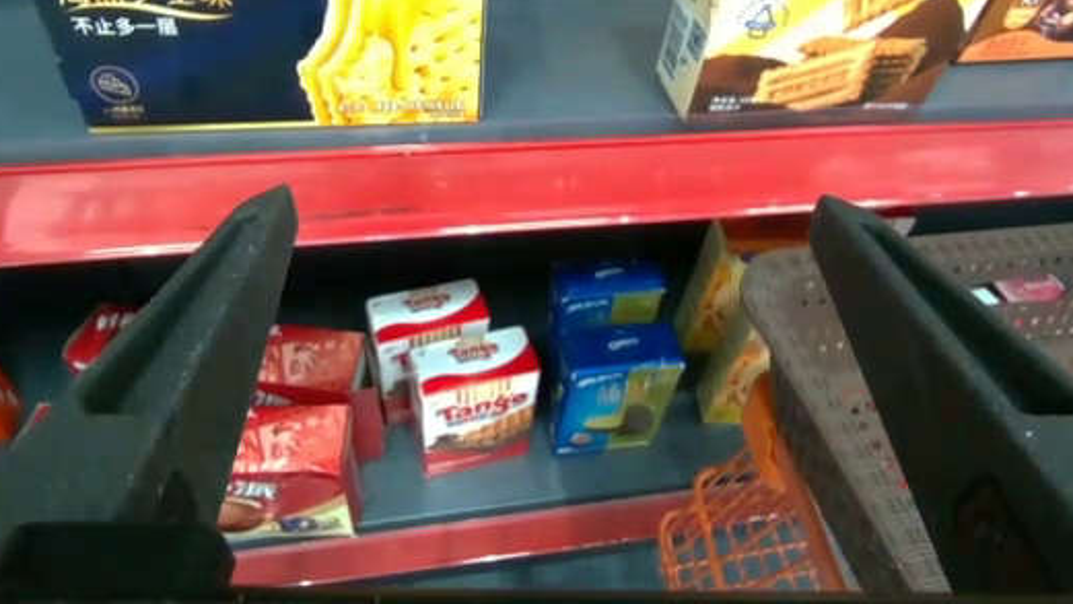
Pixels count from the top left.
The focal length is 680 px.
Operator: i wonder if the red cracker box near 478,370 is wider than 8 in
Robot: no
